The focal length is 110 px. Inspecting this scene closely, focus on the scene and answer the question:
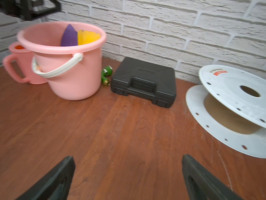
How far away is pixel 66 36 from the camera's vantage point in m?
0.369

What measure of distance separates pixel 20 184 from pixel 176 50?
672mm

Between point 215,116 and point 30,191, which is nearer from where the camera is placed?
point 30,191

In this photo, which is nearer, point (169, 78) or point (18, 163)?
point (18, 163)

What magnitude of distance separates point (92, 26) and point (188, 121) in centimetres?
43.2

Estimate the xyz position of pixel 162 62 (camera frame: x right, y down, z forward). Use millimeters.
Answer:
(155, -184, 598)

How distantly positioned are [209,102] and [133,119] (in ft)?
0.937

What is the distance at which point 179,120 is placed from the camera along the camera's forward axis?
383 millimetres

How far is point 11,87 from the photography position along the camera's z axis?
0.386m

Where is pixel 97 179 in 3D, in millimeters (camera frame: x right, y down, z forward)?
(-77, 159, 241)

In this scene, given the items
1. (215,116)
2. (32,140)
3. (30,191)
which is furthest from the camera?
(215,116)

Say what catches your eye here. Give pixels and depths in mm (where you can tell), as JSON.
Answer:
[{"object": "small green fitting", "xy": [106, 74], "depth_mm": 480}, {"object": "pink watering can", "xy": [20, 69]}]

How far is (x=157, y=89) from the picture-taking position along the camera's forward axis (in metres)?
0.382

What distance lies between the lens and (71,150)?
0.272 metres

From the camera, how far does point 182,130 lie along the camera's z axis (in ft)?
1.171

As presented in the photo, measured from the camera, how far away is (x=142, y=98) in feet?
1.401

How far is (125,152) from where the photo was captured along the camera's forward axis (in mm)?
286

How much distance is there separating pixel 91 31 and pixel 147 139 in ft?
1.194
